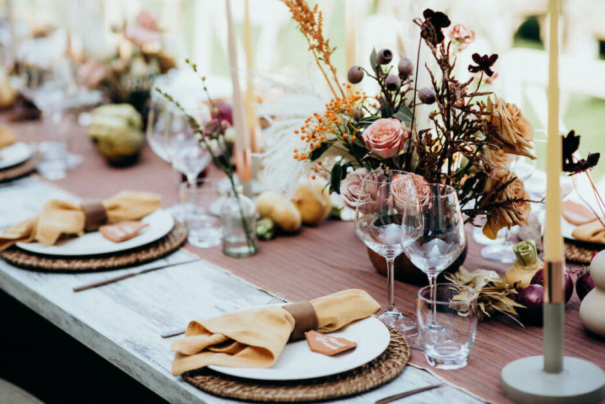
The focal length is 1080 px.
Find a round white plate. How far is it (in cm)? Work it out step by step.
Position in the image: (317, 362)
Edges: (209, 367), (389, 336)
Apparent size = √((389 - 209)² + (367 - 336)²) = 183 px
Actual size ≈ 22.7 cm
Depth = focal length × actual size / apparent size = 1080 × 22.7 / 183 = 134.0 cm
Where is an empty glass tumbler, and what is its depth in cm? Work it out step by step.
Position in the image: (447, 324)
Edges: (447, 283), (447, 369)
Apparent size = 369 - 283 = 86 px
Actual size ≈ 10.6 cm
Depth = focal length × actual size / apparent size = 1080 × 10.6 / 86 = 133.1 cm
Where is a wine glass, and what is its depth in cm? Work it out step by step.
Position in the image: (384, 229)
Edges: (379, 169), (396, 329)
Apparent size = √((396 - 379)² + (329 - 169)²) = 161 px
Actual size ≈ 21.6 cm
Depth = focal length × actual size / apparent size = 1080 × 21.6 / 161 = 144.9 cm
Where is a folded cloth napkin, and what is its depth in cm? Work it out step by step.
Position in the image: (260, 332)
Edges: (174, 356), (375, 301)
Apparent size = √((375 - 174)² + (356 - 301)²) = 208 px
Actual size ≈ 26.5 cm
Depth = focal length × actual size / apparent size = 1080 × 26.5 / 208 = 137.6 cm
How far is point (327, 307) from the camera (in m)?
1.433
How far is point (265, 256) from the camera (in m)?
1.803
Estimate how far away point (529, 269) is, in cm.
152.8
